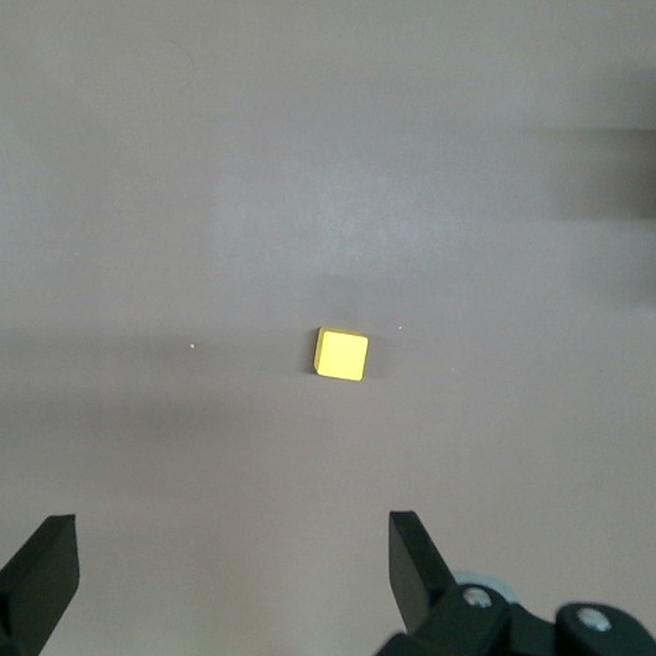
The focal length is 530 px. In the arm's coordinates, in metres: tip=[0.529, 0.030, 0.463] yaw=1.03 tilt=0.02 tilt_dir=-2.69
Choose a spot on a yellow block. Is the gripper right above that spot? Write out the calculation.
Yellow block: at (339, 358)
Spot straight below the gripper: (263, 339)
Error right in the image ≈ 0.084 m
Error up in the image ≈ -0.016 m
Image right, in the arm's axes = (cos(yaw), sin(yaw)) = (cos(1.03), sin(1.03)) = (0.515, 0.857)
Image up, in the arm's axes = (-sin(yaw), cos(yaw)) = (-0.857, 0.515)
Move = error right * image right + error up * image up = 0.084 * (0.515, 0.857) + (-0.016) * (-0.857, 0.515) = (0.057, 0.064) m
New position = tip + move = (0.529, 0.030) + (0.057, 0.064) = (0.586, 0.094) m
Distance to move = sqrt(0.057^2 + 0.064^2) = 0.086 m
Lined up (within 0.02 m)? 0.086 >= 0.02, so no
